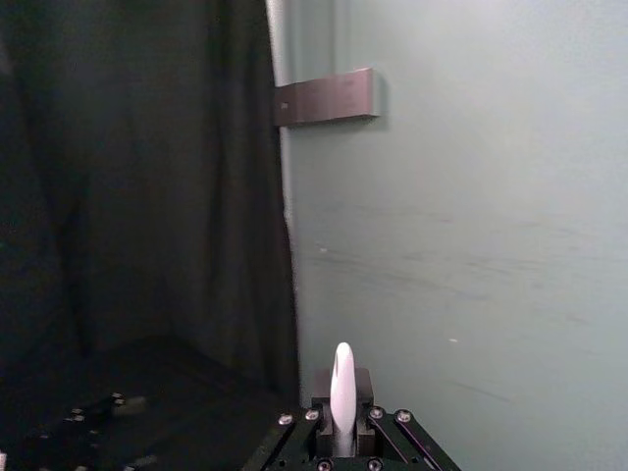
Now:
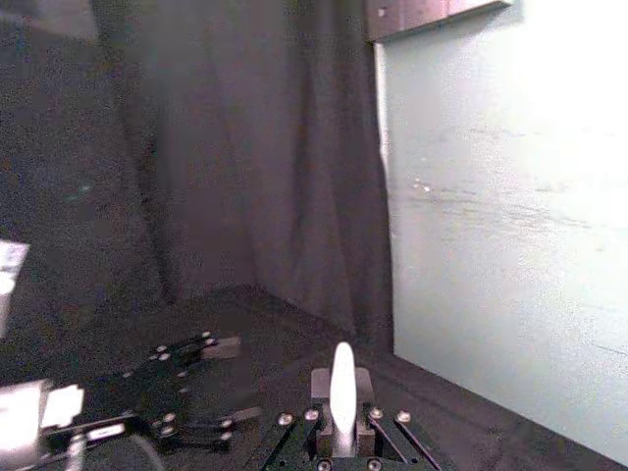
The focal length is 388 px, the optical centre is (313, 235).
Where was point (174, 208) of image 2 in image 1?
[93, 268]
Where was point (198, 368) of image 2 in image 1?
[109, 424]
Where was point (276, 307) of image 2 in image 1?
[188, 358]
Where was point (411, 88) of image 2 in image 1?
[310, 166]
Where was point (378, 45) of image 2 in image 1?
[283, 128]
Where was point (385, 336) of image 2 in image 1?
[291, 376]
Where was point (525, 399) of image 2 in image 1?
hidden
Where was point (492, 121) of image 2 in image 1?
[369, 200]
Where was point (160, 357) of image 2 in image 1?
[74, 418]
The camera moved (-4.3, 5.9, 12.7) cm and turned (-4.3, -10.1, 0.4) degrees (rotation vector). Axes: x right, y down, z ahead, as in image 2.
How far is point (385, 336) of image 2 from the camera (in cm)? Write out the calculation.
Same point in image 1: (291, 376)
Lens distortion: small
Corrected for the turn = (291, 376) rotated by (4.3, 10.1, -0.4) degrees = (360, 344)
Parallax in x = 360 - 385 = -25 px
Pixels from centre = 360 - 313 = 47 px
Depth = (focal length * move right - pixels from centre * move ahead) / parallax = (388 * (-4.3) - 47 * 12.7) / (-25) = (-1668.4 - 596.9) / (-25) = -2265.3 / (-25) = 90.6 cm
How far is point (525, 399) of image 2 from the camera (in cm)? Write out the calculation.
Same point in image 1: hidden, so can't triangulate
Depth by eye: about 72.7 cm
